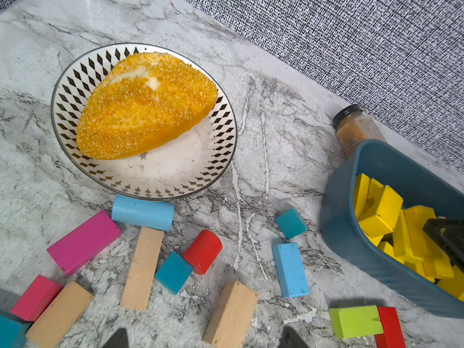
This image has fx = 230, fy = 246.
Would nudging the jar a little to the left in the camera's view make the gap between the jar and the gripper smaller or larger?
Smaller

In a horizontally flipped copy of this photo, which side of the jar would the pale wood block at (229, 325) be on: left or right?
Right

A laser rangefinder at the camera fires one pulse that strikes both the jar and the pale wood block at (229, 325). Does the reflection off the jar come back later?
Yes

